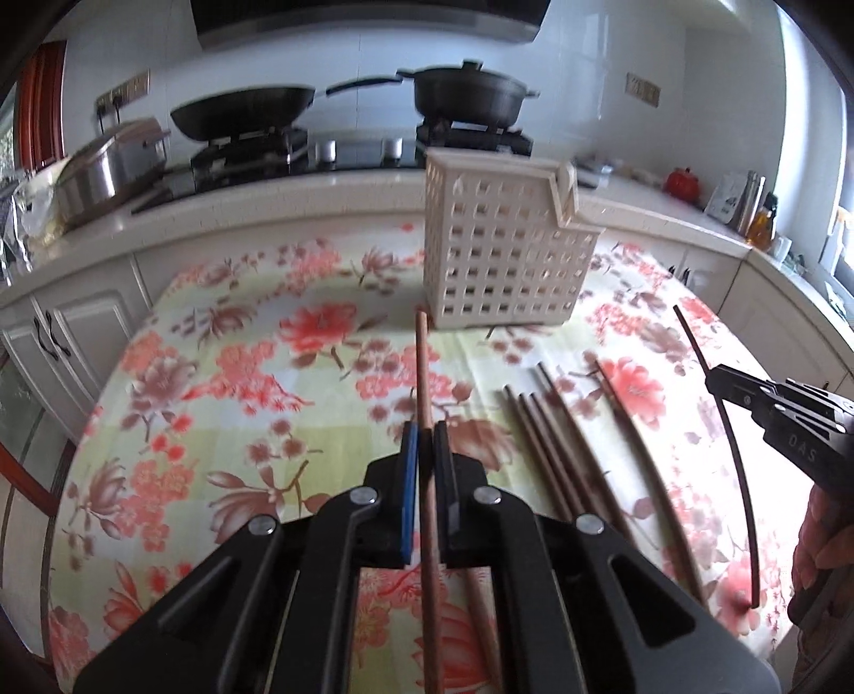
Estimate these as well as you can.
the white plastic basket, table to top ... 6 inches
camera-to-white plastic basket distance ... 10 inches
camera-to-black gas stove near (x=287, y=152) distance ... 19 inches
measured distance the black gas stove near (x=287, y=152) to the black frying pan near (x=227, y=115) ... 6 inches
